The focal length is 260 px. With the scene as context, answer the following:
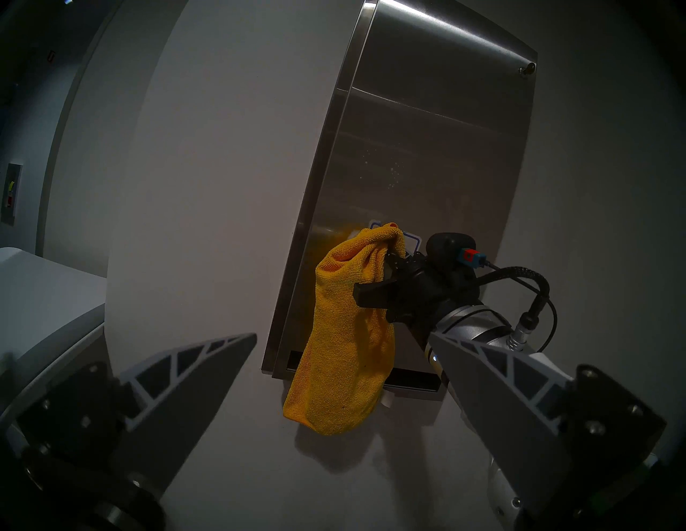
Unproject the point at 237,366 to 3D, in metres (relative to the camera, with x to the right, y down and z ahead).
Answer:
(-0.039, 0.037, 0.094)

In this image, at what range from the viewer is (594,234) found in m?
0.508

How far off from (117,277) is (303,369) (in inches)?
13.05

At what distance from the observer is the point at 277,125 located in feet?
1.200

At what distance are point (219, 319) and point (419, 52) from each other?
0.508 meters

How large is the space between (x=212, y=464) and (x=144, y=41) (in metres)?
1.034

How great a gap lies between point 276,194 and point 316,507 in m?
0.654

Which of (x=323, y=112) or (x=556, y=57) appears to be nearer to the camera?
(x=323, y=112)

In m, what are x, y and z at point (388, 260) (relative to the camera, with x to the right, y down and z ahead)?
(0.056, -0.008, 0.310)

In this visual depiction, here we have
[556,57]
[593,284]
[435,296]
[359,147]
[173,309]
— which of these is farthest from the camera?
[593,284]

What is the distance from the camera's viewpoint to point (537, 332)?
52.0 centimetres

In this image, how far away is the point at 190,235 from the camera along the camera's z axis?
37.6 centimetres

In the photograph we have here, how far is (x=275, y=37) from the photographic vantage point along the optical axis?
0.341 metres

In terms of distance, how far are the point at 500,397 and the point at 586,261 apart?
68.5cm

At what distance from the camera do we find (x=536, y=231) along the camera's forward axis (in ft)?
1.573

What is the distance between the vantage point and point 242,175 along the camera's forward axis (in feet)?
1.220

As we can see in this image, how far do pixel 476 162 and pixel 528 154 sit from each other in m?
0.176

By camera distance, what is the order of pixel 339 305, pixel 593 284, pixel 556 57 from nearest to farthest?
pixel 339 305, pixel 556 57, pixel 593 284

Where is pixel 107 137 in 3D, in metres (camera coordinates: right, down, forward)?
(-0.610, -0.335, 0.548)

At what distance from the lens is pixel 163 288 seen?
38.2 centimetres

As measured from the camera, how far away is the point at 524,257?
48.4cm

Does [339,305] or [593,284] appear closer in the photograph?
[339,305]

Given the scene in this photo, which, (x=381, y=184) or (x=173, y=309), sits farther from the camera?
(x=173, y=309)
